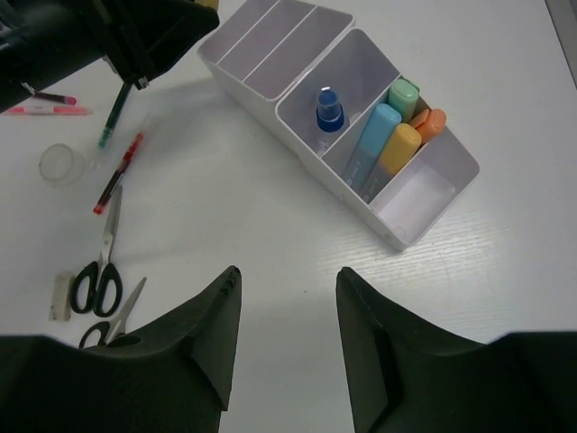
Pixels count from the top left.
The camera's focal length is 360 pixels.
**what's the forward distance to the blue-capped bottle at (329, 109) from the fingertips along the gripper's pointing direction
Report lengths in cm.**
15.9cm

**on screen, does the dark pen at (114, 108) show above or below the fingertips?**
above

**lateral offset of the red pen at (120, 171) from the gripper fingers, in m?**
left: 0.208m

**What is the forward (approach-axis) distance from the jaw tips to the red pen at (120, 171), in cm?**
25.2cm

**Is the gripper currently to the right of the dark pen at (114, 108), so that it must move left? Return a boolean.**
true

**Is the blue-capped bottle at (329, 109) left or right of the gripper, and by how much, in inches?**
right: 1.2in

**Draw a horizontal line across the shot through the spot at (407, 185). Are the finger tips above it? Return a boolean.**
false

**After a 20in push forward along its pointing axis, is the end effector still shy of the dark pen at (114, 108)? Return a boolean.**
false

